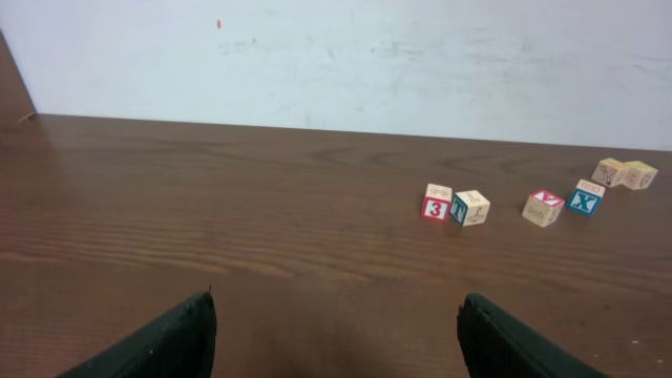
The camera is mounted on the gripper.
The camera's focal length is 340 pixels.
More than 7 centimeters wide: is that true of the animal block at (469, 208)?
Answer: nope
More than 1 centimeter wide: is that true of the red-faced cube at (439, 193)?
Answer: yep
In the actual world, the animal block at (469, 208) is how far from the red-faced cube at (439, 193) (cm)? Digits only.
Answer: 3.8
